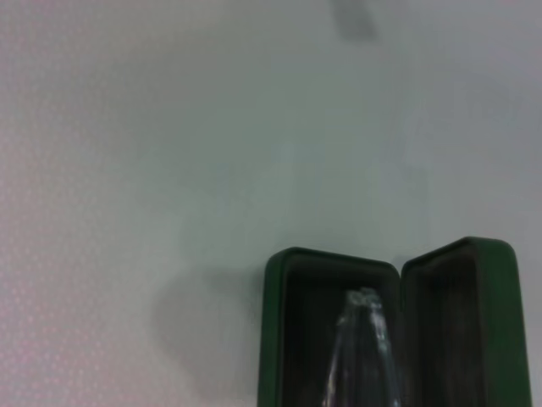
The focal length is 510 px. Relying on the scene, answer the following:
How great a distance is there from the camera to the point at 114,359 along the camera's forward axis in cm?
19.2

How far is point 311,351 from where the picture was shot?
216 mm

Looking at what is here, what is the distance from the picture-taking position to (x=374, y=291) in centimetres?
23.8

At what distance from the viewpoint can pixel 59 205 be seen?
7.81 inches

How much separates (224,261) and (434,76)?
192mm

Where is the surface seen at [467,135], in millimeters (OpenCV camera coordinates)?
(118, -43, 321)

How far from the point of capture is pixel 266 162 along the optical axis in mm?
244

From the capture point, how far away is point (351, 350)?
0.225 meters

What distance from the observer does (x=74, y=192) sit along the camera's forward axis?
0.663 feet

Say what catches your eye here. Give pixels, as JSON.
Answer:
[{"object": "open green glasses case", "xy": [279, 331]}]

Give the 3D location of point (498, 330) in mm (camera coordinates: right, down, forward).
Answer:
(76, 43, 178)

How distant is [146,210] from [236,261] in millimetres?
44

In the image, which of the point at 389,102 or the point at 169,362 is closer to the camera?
the point at 169,362

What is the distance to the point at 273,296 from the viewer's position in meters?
0.216

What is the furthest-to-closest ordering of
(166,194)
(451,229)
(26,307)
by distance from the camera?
(451,229) > (166,194) > (26,307)

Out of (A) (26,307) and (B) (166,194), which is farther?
(B) (166,194)

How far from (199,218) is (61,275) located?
0.193 ft

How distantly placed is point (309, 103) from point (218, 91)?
0.050 meters
